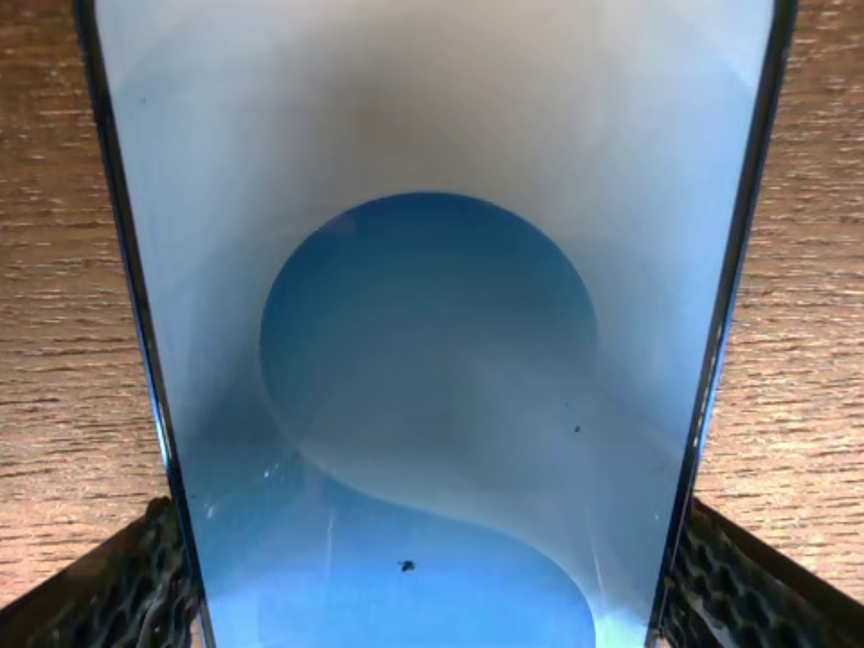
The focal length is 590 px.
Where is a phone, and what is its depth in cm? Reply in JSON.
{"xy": [436, 180], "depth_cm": 6.7}
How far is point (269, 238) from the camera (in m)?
0.070
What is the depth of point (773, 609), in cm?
6.7
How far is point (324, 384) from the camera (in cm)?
7.7
